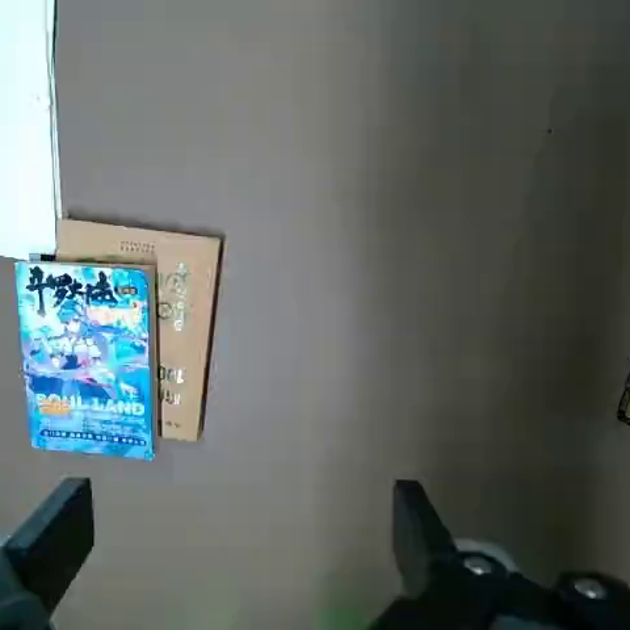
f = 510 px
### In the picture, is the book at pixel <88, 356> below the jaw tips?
No.

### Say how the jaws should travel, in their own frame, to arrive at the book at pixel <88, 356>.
Go 19.3 centimetres left, 3.4 centimetres down and 37.8 centimetres forward.

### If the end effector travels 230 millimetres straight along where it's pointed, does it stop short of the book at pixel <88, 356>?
yes

